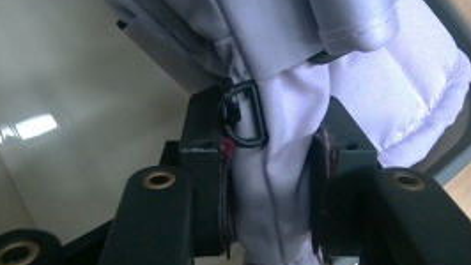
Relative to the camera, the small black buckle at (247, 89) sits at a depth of 3.4 inches.
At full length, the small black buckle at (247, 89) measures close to 0.6 inches.
